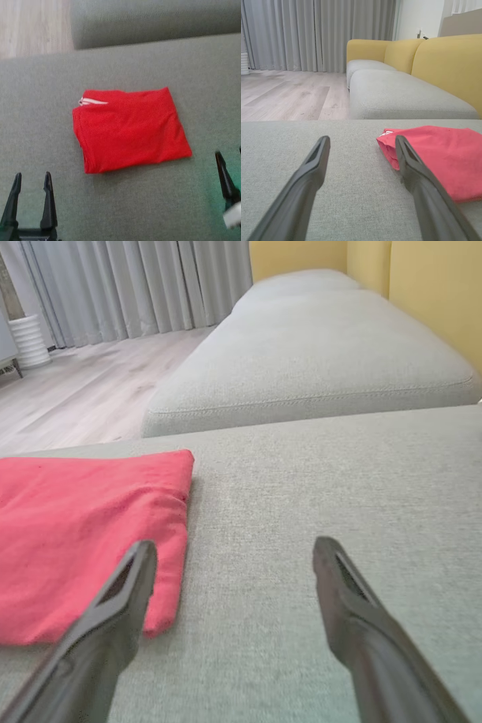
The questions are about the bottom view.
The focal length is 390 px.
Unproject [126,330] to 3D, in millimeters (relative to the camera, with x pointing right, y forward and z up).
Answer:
(-1039, 3636, 1367)

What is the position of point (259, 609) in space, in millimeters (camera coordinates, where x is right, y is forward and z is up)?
(9, 188, -63)

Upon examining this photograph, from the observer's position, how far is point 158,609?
178mm

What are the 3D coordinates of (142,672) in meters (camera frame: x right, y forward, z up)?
(-0.044, 0.167, -0.086)

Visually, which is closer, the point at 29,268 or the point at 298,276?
the point at 298,276

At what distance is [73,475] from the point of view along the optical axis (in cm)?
25.1

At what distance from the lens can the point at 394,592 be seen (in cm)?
18.7

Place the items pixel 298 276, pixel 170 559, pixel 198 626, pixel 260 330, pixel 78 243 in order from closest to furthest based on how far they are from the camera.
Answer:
pixel 198 626, pixel 170 559, pixel 260 330, pixel 298 276, pixel 78 243

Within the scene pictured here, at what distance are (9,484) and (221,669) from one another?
7.35 inches

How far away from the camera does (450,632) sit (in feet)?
0.54

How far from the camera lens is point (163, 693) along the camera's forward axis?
0.16m

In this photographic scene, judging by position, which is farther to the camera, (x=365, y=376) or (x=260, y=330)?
(x=260, y=330)

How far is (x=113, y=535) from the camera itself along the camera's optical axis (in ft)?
0.71

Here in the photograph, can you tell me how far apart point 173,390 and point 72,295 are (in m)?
3.52

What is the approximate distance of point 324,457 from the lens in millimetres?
314

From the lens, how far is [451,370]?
59.7 centimetres

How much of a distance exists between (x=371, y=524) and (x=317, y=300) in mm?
1139

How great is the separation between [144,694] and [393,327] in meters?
0.82

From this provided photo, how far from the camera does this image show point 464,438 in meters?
0.32

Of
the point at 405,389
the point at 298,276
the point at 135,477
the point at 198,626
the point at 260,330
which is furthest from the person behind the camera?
the point at 298,276

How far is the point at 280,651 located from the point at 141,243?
12.537ft

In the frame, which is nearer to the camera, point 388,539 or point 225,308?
point 388,539

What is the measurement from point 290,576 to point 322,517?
0.05 meters
